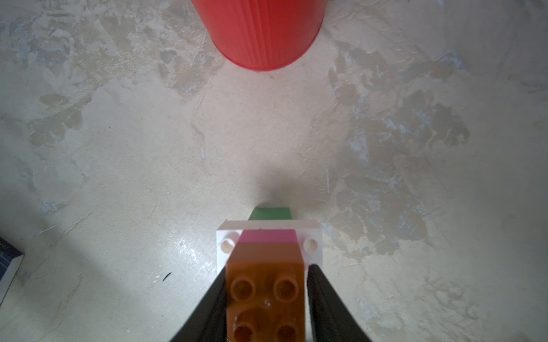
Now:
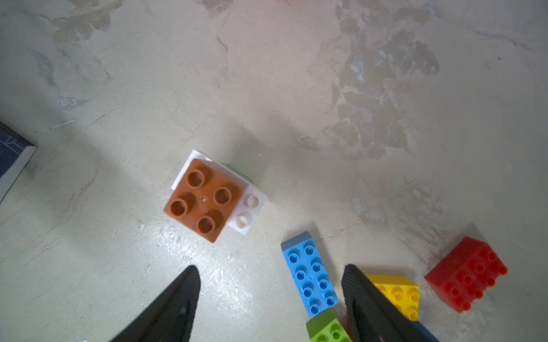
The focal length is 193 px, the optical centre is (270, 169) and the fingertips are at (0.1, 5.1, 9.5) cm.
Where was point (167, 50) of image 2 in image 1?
[140, 144]
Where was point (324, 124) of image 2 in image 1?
[321, 217]
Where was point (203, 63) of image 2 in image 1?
[179, 156]
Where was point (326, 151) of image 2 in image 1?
[324, 248]
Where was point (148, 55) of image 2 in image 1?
[122, 151]
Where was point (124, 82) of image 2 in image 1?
[100, 182]
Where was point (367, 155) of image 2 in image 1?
[376, 251]
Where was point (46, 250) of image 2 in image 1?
out of view
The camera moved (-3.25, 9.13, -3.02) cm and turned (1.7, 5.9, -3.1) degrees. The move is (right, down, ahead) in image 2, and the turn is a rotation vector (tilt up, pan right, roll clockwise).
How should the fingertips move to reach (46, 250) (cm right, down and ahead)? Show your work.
In image 1: out of view, so can't triangulate
Depth by eye ≈ 19.2 cm
Right of the camera ≈ -22.4 cm
Down from the camera ≈ 7.6 cm
From the fingertips = (right, down, depth) - fingertips = (-22.4, 7.6, 19.2) - (0.1, 5.1, 9.5) = (-22.5, 2.5, 9.7) cm
Would closing now pinch that exact spot? no
